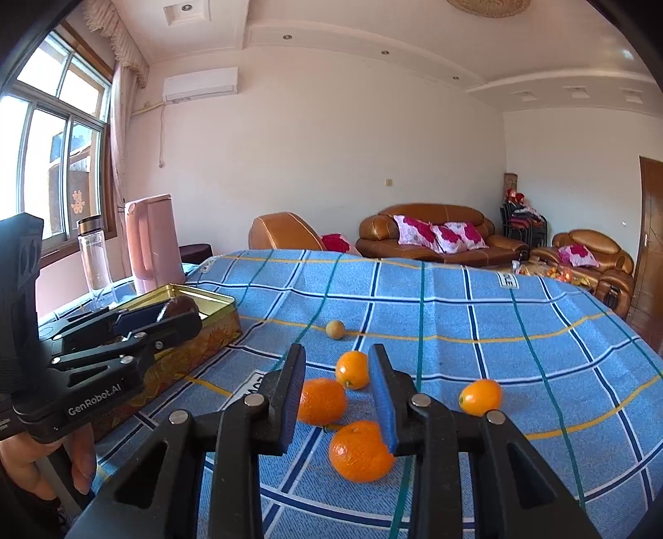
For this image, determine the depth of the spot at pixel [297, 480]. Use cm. 14.2 centimeters
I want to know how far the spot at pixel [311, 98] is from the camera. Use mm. 2198 millimeters
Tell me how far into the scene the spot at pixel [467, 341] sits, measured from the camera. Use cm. 29.5 centimeters
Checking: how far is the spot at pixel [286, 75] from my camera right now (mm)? 2005 millimeters
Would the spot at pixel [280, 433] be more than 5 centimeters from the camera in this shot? Yes
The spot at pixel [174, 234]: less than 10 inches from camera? No
